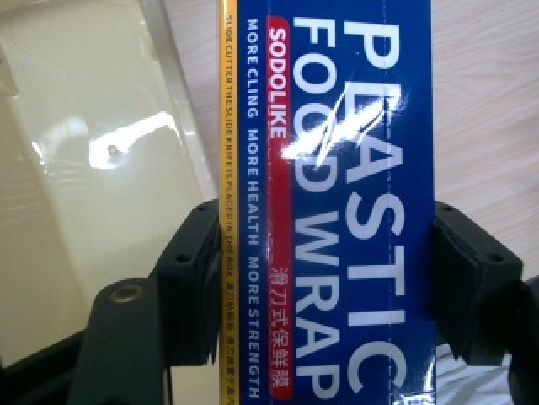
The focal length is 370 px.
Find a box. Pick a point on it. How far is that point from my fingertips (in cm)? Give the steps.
Where the fingertips would meet: pixel (316, 227), depth ≈ 11.4 cm
Box: pixel (327, 341), depth ≈ 8.6 cm
Forward = object depth − fingertip depth = 8.6 − 11.4 = -2.8 cm
Right of the fingertips ≈ 0.0 cm
Down from the fingertips ≈ 2.5 cm
Distance = √(forward² + right² + down²) = √((-2.8)² + 0.0² + 2.5²) = 3.8 cm
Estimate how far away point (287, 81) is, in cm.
8.9
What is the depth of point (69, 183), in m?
0.34
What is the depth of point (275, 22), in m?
0.09
